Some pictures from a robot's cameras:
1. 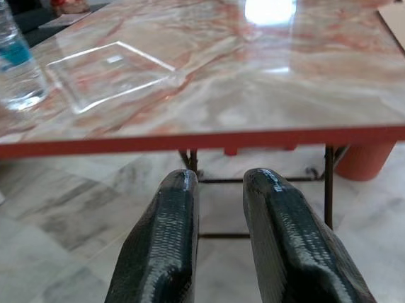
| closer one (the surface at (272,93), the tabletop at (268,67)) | the surface at (272,93) |
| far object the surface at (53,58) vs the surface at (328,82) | the surface at (53,58) |
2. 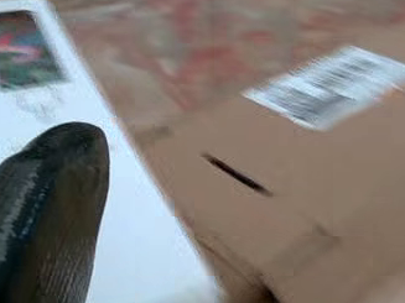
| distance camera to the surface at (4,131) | 22.4 cm |
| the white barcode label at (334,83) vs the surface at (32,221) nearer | the surface at (32,221) |
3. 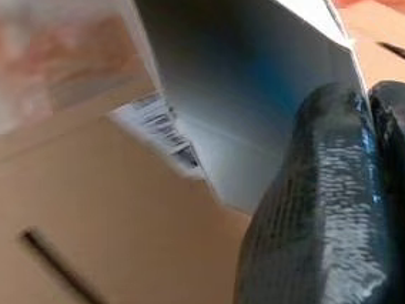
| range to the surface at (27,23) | 30.2 cm |
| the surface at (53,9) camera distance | 31.8 cm |
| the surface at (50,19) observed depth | 30.7 cm |
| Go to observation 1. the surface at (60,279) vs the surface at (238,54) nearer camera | the surface at (238,54) |
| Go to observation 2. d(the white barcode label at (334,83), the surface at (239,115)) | 6.2 cm |
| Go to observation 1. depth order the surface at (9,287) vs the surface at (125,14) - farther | the surface at (9,287) |
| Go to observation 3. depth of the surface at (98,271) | 16.4 cm |
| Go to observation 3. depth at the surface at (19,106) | 24.7 cm |
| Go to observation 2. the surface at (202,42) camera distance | 40.7 cm |
